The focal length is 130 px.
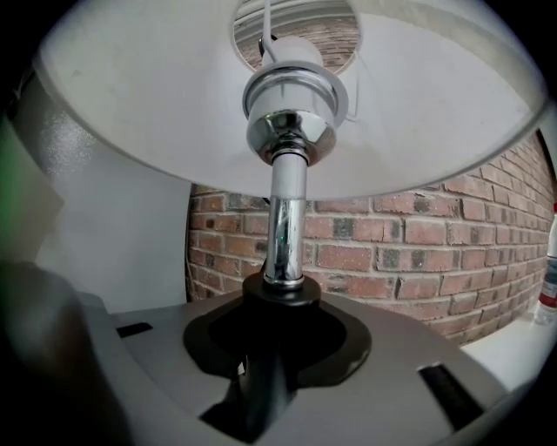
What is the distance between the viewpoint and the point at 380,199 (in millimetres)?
225

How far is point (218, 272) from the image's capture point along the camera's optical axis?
348 millimetres

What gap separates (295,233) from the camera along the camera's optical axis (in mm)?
65

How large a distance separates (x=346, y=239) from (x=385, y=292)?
143 mm

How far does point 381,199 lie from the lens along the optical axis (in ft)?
0.734

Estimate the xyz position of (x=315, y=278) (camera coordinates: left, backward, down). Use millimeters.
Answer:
(-75, -260, 119)

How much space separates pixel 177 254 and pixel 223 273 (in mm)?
135

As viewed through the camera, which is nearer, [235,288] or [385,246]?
[385,246]

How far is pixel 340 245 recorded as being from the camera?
9.73 inches

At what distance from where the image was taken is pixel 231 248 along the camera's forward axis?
336mm

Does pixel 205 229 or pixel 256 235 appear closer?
pixel 256 235

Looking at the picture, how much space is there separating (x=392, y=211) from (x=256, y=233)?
0.988ft

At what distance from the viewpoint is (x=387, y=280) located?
0.208m

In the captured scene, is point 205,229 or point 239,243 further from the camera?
point 205,229

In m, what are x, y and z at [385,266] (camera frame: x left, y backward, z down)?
(-0.210, -0.212, 0.090)

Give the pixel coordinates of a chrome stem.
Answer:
(285, 218)

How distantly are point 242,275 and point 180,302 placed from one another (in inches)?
8.28

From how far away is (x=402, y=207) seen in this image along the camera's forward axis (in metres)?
0.207
